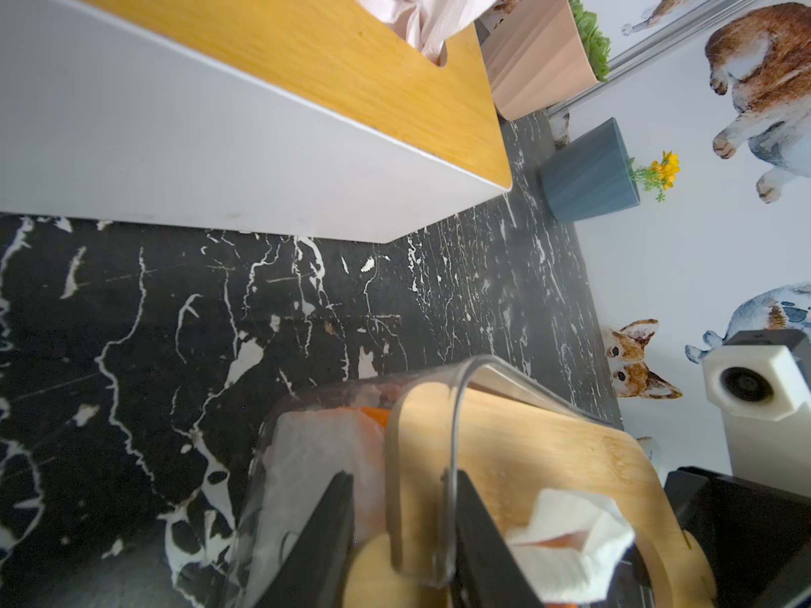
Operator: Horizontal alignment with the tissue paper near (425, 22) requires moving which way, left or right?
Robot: Right for the tissue paper near (425, 22).
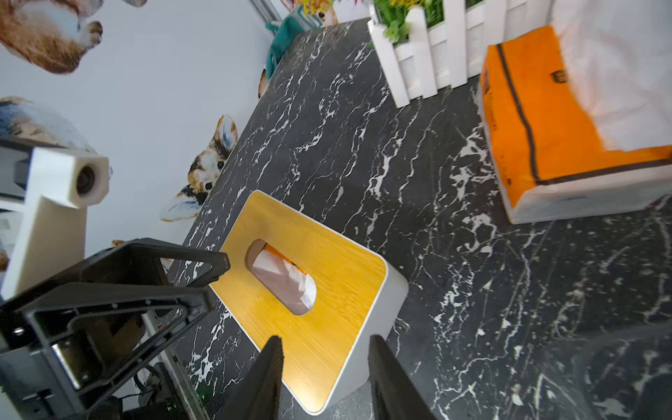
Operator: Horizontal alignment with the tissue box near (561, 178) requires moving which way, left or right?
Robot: Right for the tissue box near (561, 178).
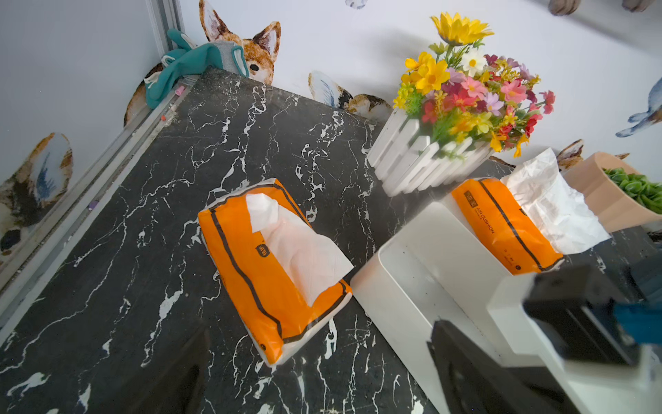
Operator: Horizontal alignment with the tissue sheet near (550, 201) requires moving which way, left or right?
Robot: Right for the tissue sheet near (550, 201).
